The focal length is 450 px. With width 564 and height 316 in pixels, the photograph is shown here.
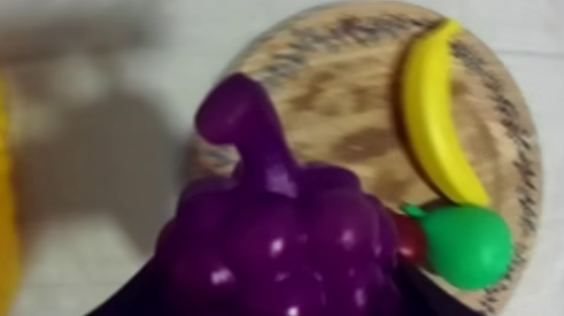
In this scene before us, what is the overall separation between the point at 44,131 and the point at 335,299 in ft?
0.971

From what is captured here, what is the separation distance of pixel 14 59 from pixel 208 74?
6.31 inches

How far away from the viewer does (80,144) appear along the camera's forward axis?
0.314 meters

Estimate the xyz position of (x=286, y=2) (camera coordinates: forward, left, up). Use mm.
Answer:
(336, -4, 122)

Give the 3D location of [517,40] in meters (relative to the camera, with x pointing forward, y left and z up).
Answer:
(0.374, -0.227, 0.112)

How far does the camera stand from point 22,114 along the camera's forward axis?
12.01 inches

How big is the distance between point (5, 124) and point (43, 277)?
0.126 meters

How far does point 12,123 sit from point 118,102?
9.2 centimetres

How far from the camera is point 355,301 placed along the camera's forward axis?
0.306 feet

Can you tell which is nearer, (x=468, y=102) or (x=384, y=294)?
(x=384, y=294)

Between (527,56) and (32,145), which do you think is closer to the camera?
(32,145)

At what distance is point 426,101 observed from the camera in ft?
1.034

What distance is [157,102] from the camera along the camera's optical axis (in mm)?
323

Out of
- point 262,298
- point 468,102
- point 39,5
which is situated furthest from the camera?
point 468,102

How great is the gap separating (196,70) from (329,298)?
0.866 feet

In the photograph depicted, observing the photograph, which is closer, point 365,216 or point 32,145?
point 365,216

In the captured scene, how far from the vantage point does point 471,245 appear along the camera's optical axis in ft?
1.027

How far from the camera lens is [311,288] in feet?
0.302

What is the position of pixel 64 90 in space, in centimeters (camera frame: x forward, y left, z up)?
(31.0, 16.6, 5.2)

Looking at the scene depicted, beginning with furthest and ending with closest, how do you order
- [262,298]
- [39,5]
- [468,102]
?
[468,102], [39,5], [262,298]

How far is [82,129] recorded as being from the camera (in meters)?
0.314

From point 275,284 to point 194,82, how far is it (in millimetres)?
259

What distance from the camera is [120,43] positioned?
0.316 m
